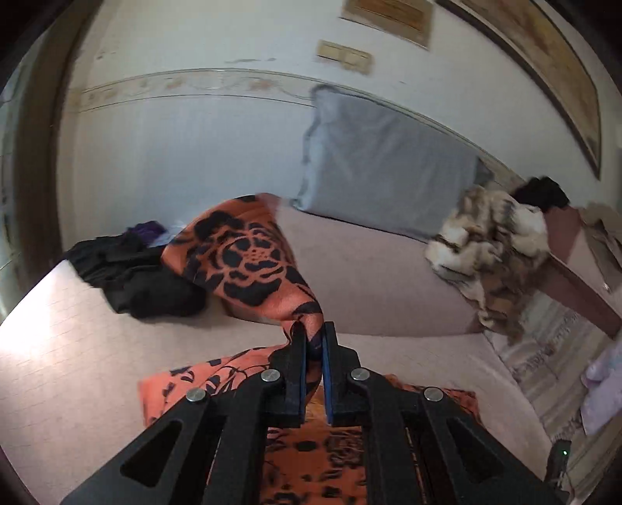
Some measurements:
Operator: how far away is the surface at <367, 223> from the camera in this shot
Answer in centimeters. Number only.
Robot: 61.5
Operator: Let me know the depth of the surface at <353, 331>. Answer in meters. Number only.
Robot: 0.556
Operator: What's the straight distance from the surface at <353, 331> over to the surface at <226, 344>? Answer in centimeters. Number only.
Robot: 29.6
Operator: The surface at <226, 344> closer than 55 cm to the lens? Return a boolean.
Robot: True
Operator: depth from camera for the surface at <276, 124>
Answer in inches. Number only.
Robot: 23.7
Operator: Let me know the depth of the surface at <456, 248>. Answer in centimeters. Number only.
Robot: 54.9
